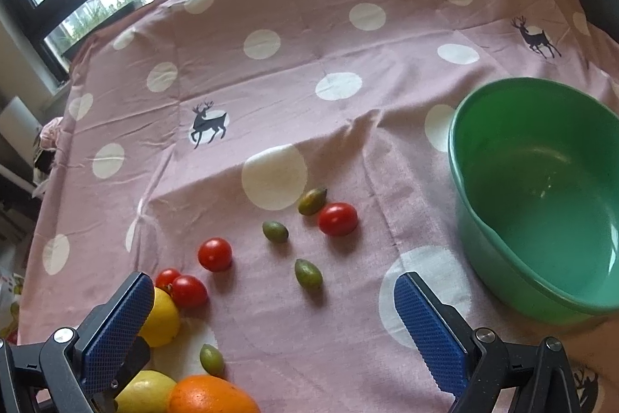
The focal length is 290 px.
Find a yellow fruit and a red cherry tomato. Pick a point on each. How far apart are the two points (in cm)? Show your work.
Yellow fruit: at (143, 401), depth ~ 13.9 cm
Red cherry tomato: at (337, 217), depth ~ 22.0 cm
Gap in the image plane ~ 18.1 cm
Depth gap = 22.0 - 13.9 = 8.1 cm
Straight-line distance = sqrt(gap in the image plane**2 + depth gap**2) = sqrt(18.1**2 + 8.1**2) = 19.8 cm
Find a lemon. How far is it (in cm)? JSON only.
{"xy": [159, 329], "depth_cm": 19.7}
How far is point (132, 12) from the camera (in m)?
0.537
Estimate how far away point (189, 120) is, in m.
0.424
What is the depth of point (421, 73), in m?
0.316
